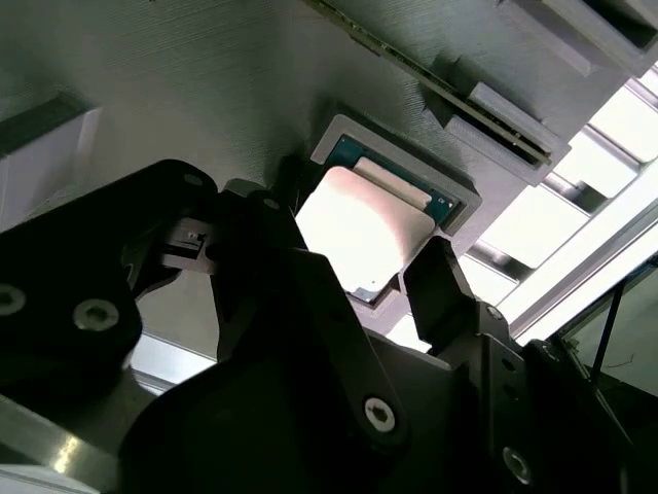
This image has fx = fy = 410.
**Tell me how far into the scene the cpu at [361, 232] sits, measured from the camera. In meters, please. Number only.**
0.141

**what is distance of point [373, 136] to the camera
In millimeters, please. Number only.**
126

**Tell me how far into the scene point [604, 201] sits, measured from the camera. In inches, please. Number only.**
6.2

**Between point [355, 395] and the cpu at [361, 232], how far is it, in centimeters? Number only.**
8.2

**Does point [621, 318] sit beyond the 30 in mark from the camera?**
Yes

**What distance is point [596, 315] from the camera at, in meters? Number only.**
1.126

